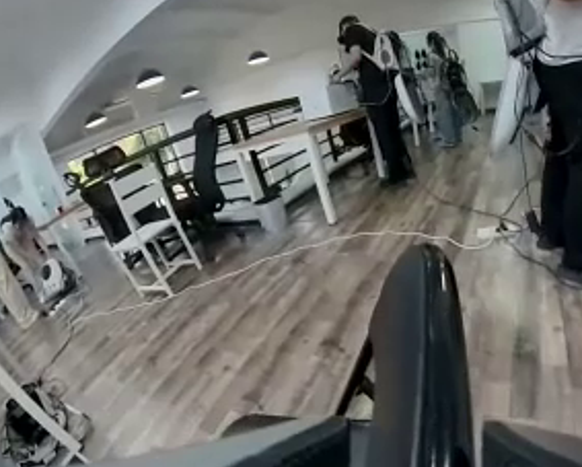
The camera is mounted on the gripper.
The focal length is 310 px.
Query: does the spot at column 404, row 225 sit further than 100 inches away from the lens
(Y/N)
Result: N
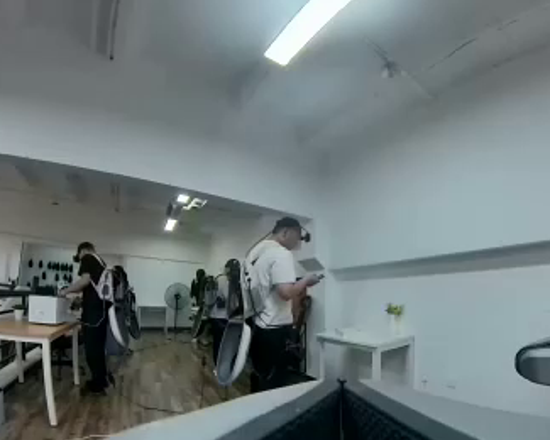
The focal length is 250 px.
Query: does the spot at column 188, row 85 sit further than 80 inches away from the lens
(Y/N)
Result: Y
